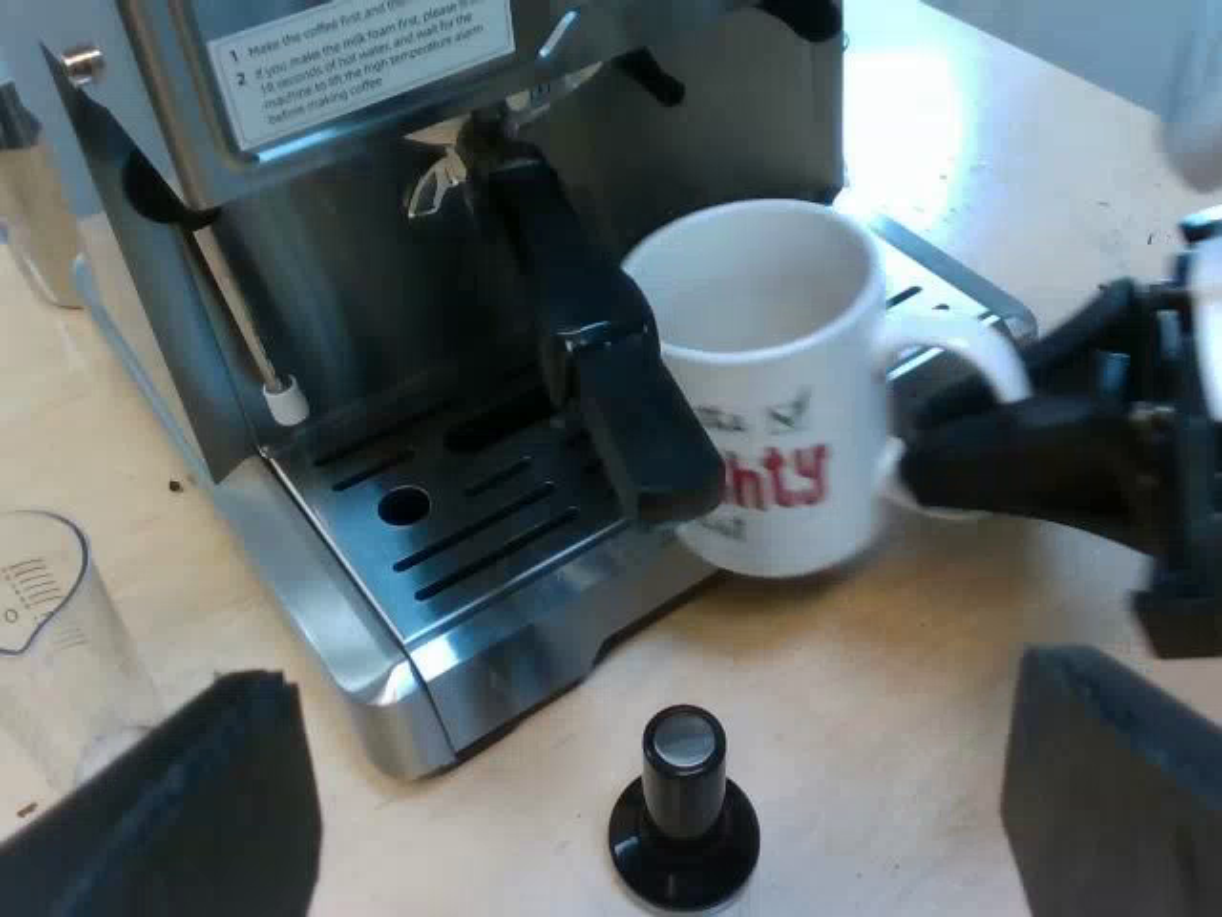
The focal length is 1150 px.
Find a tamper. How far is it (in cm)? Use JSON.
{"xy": [684, 793], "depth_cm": 33.6}
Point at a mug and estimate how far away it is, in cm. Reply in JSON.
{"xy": [774, 384], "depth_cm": 32.3}
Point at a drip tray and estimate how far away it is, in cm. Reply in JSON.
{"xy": [430, 545], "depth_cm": 40.0}
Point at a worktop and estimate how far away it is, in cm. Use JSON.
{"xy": [917, 707], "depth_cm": 41.9}
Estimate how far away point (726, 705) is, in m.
0.421
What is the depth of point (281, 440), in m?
0.433
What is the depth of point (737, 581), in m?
0.459
